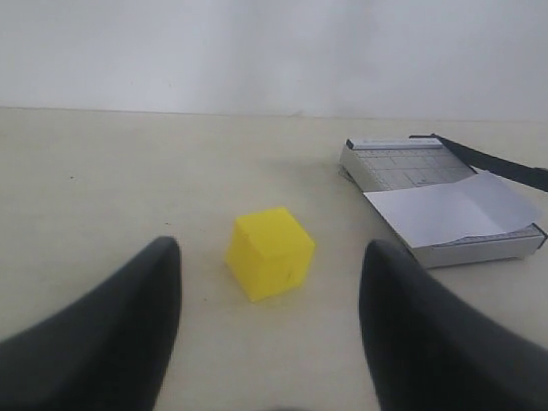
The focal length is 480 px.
Measured along the approach axis, the fingertips are short of the yellow cube by 295 mm.
